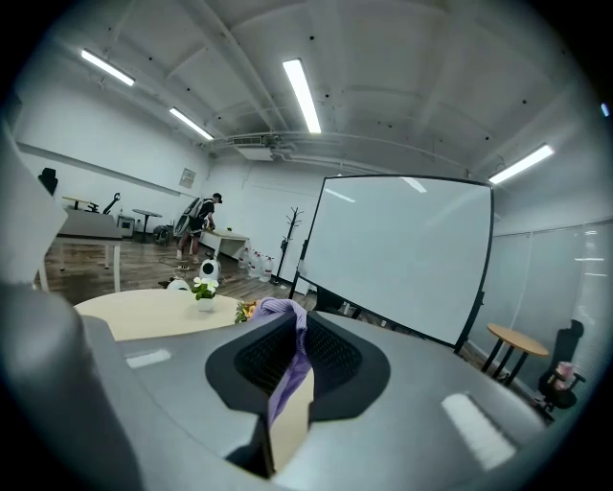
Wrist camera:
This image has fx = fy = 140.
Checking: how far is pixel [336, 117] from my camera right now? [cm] 232.3cm
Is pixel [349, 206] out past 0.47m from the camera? Yep
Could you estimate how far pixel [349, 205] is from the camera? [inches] 39.6in
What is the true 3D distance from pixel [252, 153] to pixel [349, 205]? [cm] 337.0cm
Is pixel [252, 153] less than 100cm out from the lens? Nope
